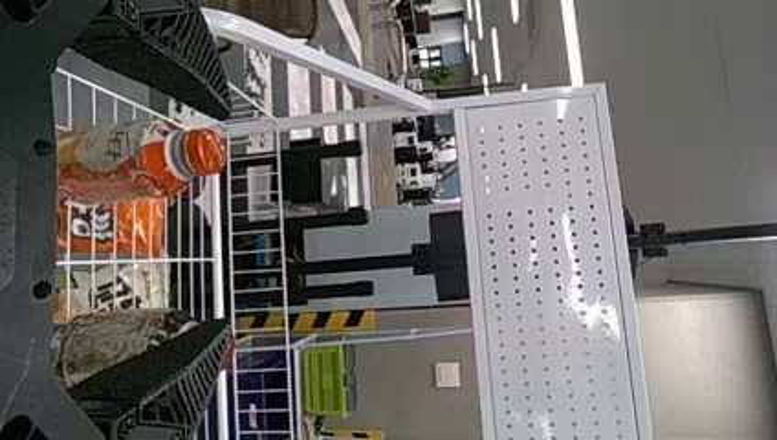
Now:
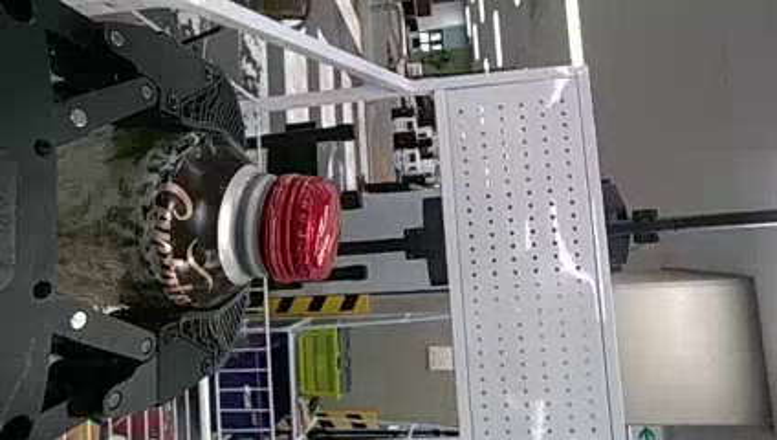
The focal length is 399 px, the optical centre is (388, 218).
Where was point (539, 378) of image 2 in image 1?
[564, 397]
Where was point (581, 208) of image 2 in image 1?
[603, 225]
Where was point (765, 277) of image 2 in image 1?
[772, 290]
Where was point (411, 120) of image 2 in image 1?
[412, 134]
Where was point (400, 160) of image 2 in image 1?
[401, 175]
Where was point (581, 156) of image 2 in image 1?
[601, 174]
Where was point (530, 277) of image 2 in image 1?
[553, 294]
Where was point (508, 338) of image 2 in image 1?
[532, 356]
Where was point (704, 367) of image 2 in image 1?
[715, 382]
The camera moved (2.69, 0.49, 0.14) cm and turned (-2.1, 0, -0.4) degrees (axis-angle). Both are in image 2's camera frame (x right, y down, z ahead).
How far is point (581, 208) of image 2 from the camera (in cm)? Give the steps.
In image 1: (603, 225)
Lens distortion: small
Without the rotation = (603, 225) rotated by (2.1, 0, 0.4) degrees = (603, 212)
Disparity in x = 603 - 581 = 22 px
Pixels from centre = 603 - 388 = 215 px
Depth = (focal length * move right - pixels from centre * move ahead) / disparity = (399 * 2.69 - 215 * 0.14) / 22 = (1073.31 - 30.1) / 22 = 1043.21 / 22 = 47.4 cm
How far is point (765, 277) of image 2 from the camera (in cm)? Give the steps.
In image 1: (772, 290)
Lens distortion: small
Without the rotation = (772, 290) rotated by (2.1, 0, 0.4) degrees = (769, 278)
Disparity in x = 769 - 765 = 4 px, too small to triangulate
Depth by eye ~ 184.6 cm
